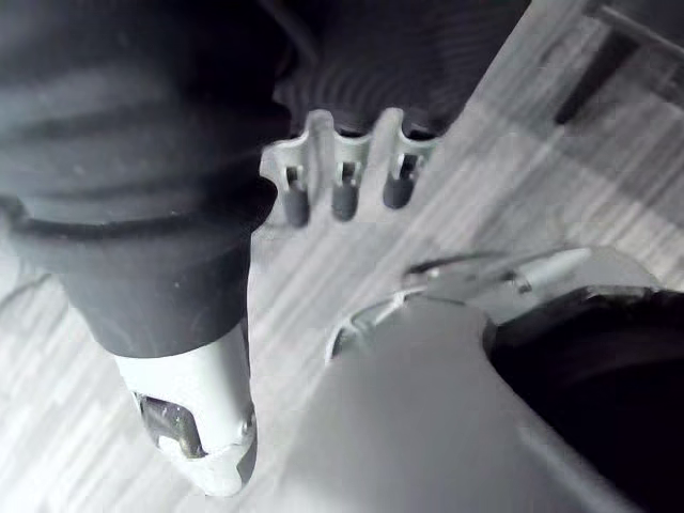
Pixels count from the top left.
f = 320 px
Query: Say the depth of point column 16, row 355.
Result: About 32.3 inches
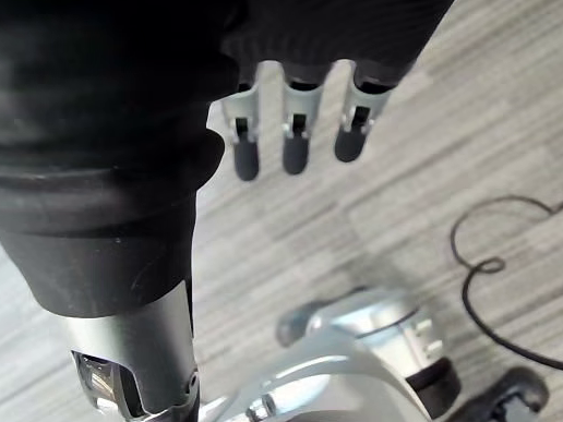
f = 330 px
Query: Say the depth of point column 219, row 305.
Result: About 25.0 inches
